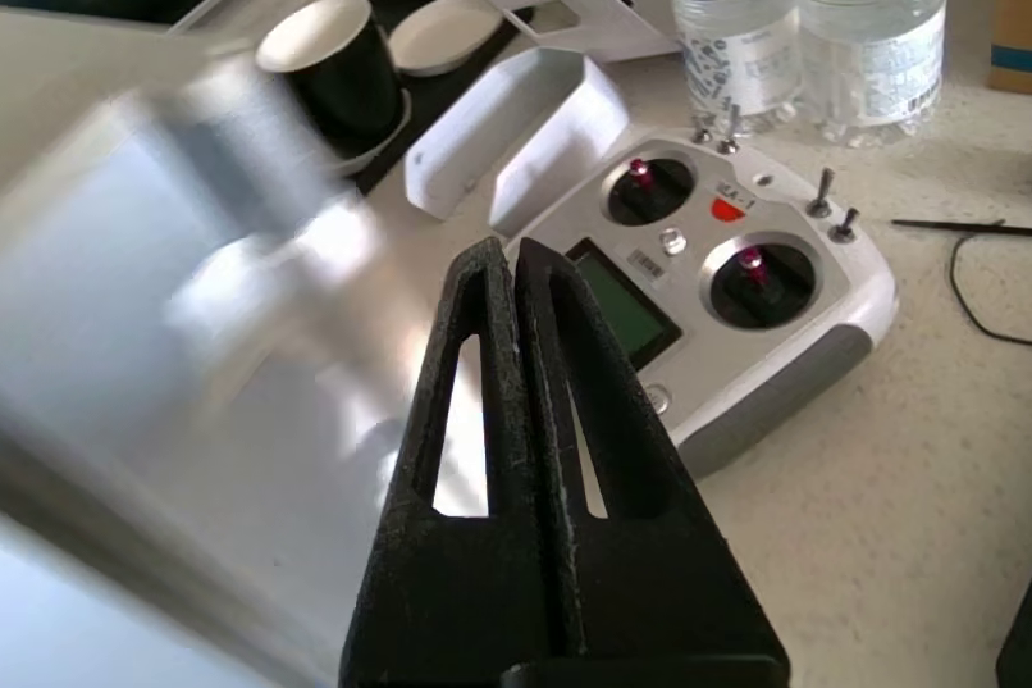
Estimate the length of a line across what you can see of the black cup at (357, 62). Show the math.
Real size ≈ 7.9 cm
Edges: (305, 108), (386, 37)
Size in pixels = sqrt((386 - 305)^2 + (108 - 37)^2) = 108 px
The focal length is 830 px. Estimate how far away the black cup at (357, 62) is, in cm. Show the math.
Distance = focal length * real size / size in pixels = 830 * 7.9 / 108 = 60.7 cm
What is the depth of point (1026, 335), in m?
0.371
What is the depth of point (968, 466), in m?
0.347
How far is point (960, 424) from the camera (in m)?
0.359
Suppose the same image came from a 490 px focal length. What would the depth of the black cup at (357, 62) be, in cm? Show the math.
Distance = focal length * real size / size in pixels = 490 * 7.9 / 108 = 35.8 cm
